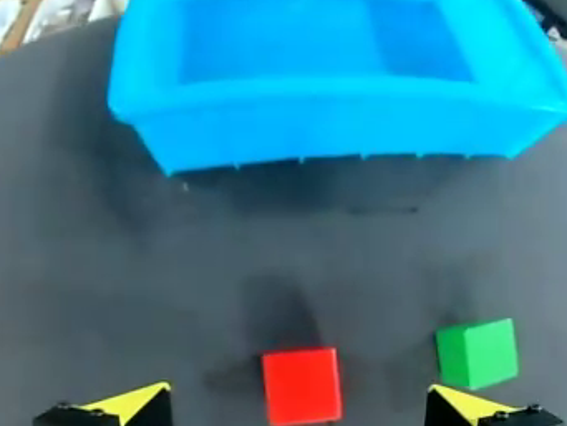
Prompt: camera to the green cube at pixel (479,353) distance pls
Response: approx. 5.6 inches

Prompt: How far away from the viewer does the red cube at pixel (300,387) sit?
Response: approx. 5.3 inches

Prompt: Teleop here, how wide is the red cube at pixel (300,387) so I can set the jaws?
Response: approx. 1.3 inches

